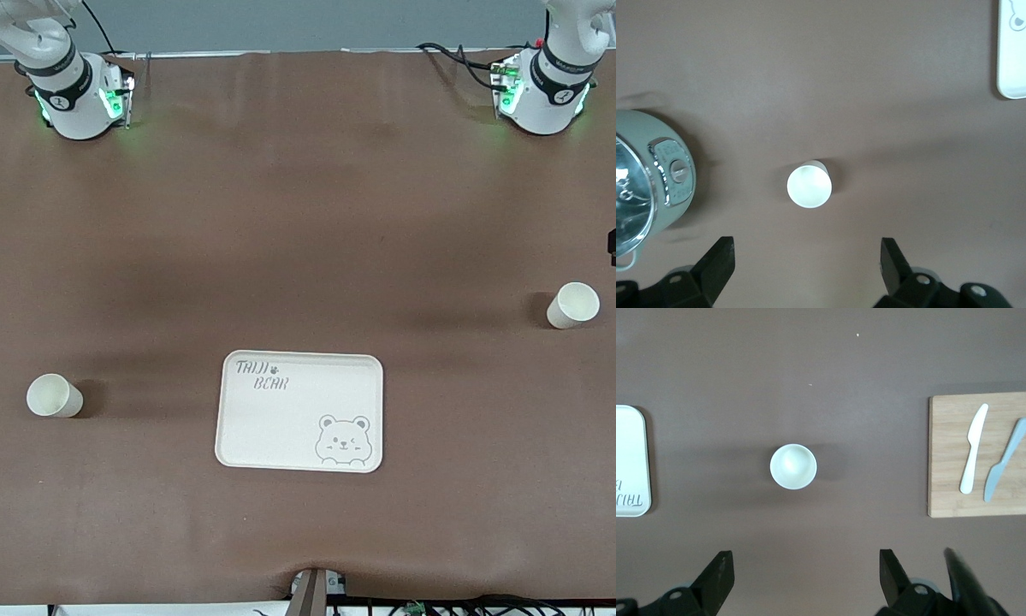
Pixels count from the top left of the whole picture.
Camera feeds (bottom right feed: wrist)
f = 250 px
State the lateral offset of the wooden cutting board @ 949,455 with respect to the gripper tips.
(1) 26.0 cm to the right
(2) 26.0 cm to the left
(1)
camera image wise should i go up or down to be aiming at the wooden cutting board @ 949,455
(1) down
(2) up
(2)
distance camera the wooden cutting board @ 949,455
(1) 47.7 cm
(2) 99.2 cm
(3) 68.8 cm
(1)
